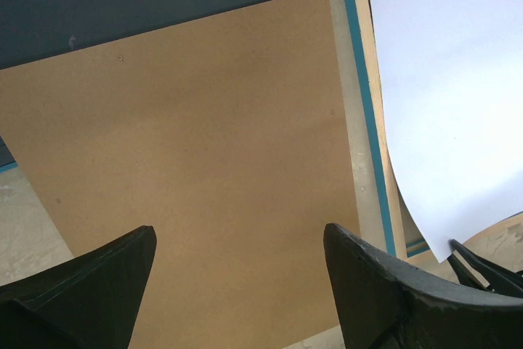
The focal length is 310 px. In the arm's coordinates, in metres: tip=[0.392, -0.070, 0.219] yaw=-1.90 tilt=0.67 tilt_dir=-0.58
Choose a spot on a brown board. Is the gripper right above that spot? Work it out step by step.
Brown board: pixel (171, 127)
Spot straight below the gripper: (214, 171)
Offset right in the image ≈ -0.040 m
Offset up in the image ≈ 0.043 m
Image right, in the arm's axes = (cos(yaw), sin(yaw)) = (cos(-1.90), sin(-1.90)) = (-0.323, -0.946)
Image up, in the arm's axes = (-sin(yaw), cos(yaw)) = (0.946, -0.323)
Move = offset right × image right + offset up × image up = -0.040 × (-0.323, -0.946) + 0.043 × (0.946, -0.323) = (0.054, 0.024) m
Target = tip + move = (0.392, -0.070) + (0.054, 0.024) = (0.446, -0.046) m
Length of the move = √(0.054² + 0.024²) = 0.059 m
Lined up (within 0.02 m)? 0.059 ≥ 0.02, so no
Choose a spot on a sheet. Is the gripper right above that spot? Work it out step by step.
Sheet: pixel (468, 52)
Spot straight below the gripper: (214, 171)
Offset right in the image ≈ 0.310 m
Offset up in the image ≈ 0.132 m
Image right, in the arm's axes = (cos(yaw), sin(yaw)) = (cos(-1.90), sin(-1.90)) = (-0.323, -0.946)
Image up, in the arm's axes = (-sin(yaw), cos(yaw)) = (0.946, -0.323)
Move = offset right × image right + offset up × image up = 0.310 × (-0.323, -0.946) + 0.132 × (0.946, -0.323) = (0.025, -0.336) m
Target = tip + move = (0.392, -0.070) + (0.025, -0.336) = (0.417, -0.406) m
Length of the move = √(0.025² + (-0.336)²) = 0.337 m
Lined up (within 0.02 m)? 0.337 ≥ 0.02, so no
